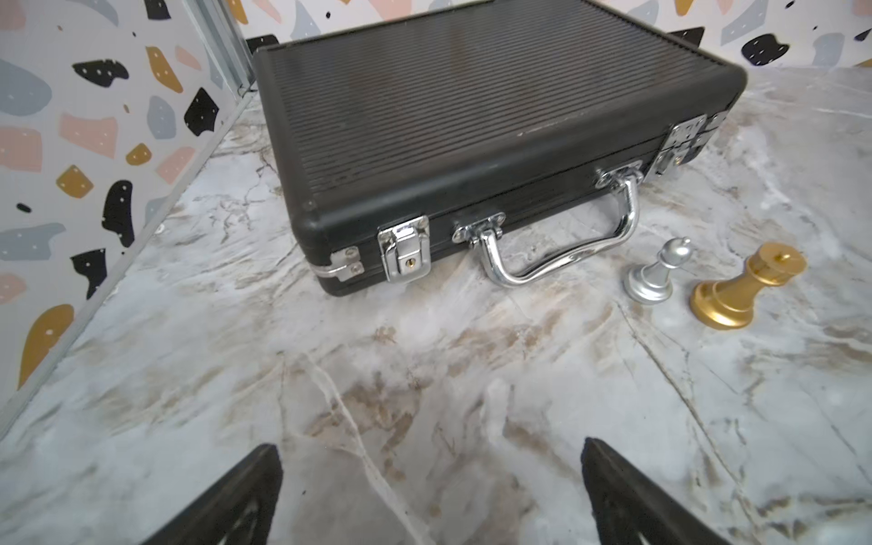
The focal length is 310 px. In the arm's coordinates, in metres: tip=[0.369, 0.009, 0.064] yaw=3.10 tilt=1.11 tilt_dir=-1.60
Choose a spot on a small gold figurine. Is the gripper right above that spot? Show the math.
Small gold figurine: pixel (722, 299)
Where the gripper would land: (434, 479)
Error right in the image ≈ 0.158 m
Error up in the image ≈ 0.076 m
Image right, in the arm's axes = (cos(yaw), sin(yaw)) = (cos(3.10), sin(3.10)) = (-0.999, 0.042)
Image up, in the arm's axes = (-sin(yaw), cos(yaw)) = (-0.042, -0.999)
Move = error right * image right + error up * image up = 0.158 * (-0.999, 0.042) + 0.076 * (-0.042, -0.999) = (-0.161, -0.069) m
Goal = tip + move = (0.369, 0.009) + (-0.161, -0.069) = (0.208, -0.060) m
Distance to move = sqrt((-0.161)^2 + (-0.069)^2) = 0.175 m
Lined up (within 0.02 m)? 0.175 >= 0.02, so no
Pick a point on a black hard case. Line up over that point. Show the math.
Black hard case: pixel (461, 114)
Where the gripper would land: (434, 479)
Error right in the image ≈ 0.020 m
Error up in the image ≈ 0.169 m
Image right, in the arm's axes = (cos(yaw), sin(yaw)) = (cos(3.10), sin(3.10)) = (-0.999, 0.042)
Image up, in the arm's axes = (-sin(yaw), cos(yaw)) = (-0.042, -0.999)
Move = error right * image right + error up * image up = 0.020 * (-0.999, 0.042) + 0.169 * (-0.042, -0.999) = (-0.027, -0.168) m
Goal = tip + move = (0.369, 0.009) + (-0.027, -0.168) = (0.342, -0.159) m
Distance to move = sqrt((-0.027)^2 + (-0.168)^2) = 0.170 m
Already lined up (within 0.02 m)? 0.170 >= 0.02, so no
